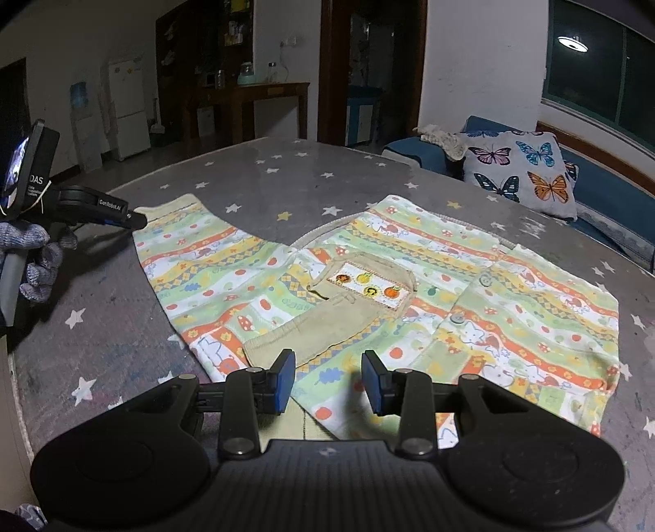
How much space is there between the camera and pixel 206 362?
0.606 feet

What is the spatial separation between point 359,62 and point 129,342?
411.7cm

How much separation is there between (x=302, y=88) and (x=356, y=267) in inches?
96.24

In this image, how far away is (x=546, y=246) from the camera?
34.6 cm

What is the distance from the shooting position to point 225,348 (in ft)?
0.628

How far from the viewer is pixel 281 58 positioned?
212.5 centimetres

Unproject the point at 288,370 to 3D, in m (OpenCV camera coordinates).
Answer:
(-0.016, 0.035, 0.120)

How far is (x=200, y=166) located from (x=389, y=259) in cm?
46.1

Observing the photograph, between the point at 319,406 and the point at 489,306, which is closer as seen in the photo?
the point at 319,406

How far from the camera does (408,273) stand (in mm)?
274

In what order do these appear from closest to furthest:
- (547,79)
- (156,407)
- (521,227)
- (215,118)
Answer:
1. (156,407)
2. (521,227)
3. (547,79)
4. (215,118)

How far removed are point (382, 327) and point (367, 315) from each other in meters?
0.016

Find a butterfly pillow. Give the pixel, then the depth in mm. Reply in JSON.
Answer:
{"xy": [520, 172], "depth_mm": 1172}

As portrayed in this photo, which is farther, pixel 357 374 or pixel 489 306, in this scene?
pixel 489 306

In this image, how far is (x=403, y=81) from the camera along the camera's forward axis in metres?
3.201

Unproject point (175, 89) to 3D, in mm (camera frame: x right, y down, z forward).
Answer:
(-2215, -2805, 3367)

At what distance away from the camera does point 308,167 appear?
1.709ft

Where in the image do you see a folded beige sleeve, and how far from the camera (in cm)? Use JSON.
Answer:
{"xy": [324, 323], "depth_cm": 21.5}

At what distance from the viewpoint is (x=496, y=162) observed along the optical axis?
4.011 feet
